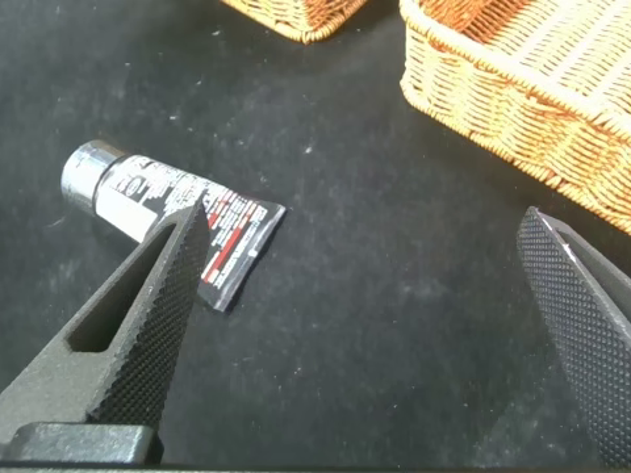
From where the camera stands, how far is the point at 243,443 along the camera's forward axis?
22.4 centimetres

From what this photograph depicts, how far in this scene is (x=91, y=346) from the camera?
0.085 m

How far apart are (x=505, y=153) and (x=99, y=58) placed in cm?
34.6

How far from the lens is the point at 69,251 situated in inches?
11.74

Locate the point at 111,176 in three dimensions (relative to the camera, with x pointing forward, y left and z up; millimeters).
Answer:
(264, 124, 36)

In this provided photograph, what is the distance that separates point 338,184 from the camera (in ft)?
0.921

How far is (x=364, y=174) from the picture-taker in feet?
0.920

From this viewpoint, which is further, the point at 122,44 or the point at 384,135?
the point at 122,44

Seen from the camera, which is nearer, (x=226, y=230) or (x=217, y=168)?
(x=226, y=230)

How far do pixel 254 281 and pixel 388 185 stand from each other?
0.341ft

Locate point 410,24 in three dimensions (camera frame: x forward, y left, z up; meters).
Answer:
(0.245, -0.055, 0.123)

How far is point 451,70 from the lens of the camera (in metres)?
0.245

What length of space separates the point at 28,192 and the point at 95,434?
0.323 meters

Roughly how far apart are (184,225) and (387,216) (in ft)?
0.559

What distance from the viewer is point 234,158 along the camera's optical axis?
0.306 m

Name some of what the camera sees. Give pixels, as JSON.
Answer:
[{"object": "black tube", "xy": [170, 209]}]

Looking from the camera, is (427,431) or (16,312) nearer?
(427,431)

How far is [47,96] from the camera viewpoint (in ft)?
1.214
